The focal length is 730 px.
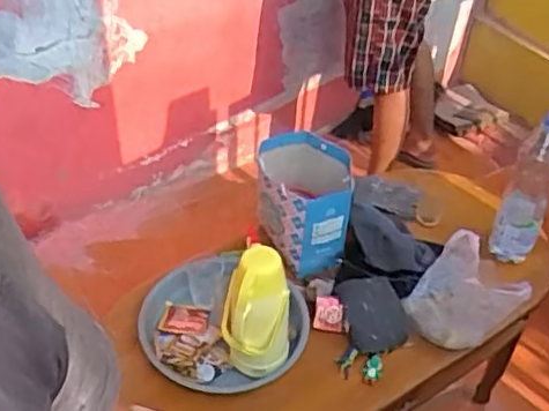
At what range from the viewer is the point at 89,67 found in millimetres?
1687

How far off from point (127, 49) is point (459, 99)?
3.912 ft

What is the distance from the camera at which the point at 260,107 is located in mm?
2111

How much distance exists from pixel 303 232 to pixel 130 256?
2.962ft

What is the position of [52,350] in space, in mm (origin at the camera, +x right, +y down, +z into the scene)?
(-95, 62, 310)

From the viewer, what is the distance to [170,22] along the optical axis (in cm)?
170.4

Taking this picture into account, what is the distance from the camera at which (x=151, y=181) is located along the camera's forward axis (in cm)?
201.6

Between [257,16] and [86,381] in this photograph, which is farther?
[257,16]

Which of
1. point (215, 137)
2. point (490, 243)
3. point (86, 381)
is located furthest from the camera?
point (215, 137)

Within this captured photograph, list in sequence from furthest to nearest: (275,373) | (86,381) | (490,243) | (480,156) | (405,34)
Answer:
(480,156)
(405,34)
(490,243)
(275,373)
(86,381)

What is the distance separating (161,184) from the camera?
2031 millimetres

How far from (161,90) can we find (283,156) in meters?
0.598

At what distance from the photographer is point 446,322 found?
127.5cm

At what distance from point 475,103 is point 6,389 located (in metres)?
2.309

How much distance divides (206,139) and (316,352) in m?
0.932

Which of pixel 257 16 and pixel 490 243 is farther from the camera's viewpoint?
pixel 257 16

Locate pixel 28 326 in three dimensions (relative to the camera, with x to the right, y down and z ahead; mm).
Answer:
(-102, 50, 299)

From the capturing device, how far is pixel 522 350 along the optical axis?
1.831m

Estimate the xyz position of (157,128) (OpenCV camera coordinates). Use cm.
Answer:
(-30.8, -20.3, 191.1)

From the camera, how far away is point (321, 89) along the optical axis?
2.212 metres

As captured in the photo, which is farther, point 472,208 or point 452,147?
point 452,147

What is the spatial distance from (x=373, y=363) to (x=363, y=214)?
0.874 feet

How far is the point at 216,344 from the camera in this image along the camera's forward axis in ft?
4.051
